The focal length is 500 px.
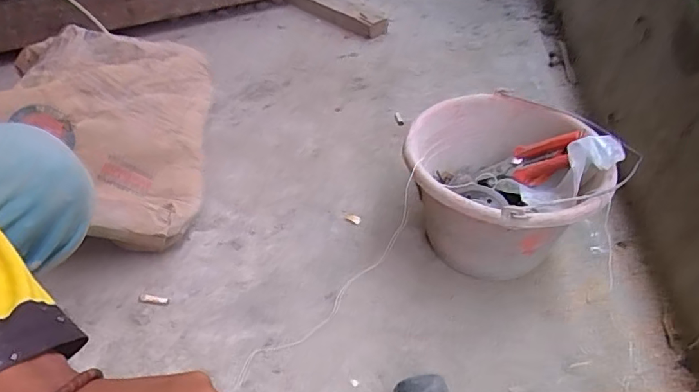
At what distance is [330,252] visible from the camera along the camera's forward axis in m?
0.680

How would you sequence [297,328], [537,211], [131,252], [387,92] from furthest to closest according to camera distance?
[387,92]
[131,252]
[297,328]
[537,211]

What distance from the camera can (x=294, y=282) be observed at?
2.099 ft

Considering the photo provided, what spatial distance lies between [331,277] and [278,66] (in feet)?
1.974

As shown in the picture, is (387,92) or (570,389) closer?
(570,389)

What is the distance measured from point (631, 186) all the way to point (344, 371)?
1.739 feet

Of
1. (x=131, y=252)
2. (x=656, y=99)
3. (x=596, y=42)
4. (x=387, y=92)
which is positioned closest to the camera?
(x=131, y=252)

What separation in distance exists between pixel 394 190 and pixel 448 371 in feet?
0.971

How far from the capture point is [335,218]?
0.731 meters

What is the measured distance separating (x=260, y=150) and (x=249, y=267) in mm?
258

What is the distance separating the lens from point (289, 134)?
87.6 centimetres

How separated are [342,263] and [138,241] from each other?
0.261 meters

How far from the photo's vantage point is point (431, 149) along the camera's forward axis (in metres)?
0.696

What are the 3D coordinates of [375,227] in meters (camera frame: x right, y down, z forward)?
(0.038, 0.045, 0.714)

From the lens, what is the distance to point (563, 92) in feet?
3.525

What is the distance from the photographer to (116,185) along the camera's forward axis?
26.04 inches

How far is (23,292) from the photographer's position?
27.3cm

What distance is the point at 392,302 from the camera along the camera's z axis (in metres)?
0.621

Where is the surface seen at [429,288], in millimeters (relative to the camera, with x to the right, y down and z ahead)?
(104, 120, 641)

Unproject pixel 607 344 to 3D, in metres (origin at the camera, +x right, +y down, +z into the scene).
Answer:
(0.303, 0.175, 0.582)

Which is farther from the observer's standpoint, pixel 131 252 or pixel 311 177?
pixel 311 177

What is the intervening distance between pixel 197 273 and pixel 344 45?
0.748m

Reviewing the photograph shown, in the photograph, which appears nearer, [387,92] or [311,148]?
[311,148]
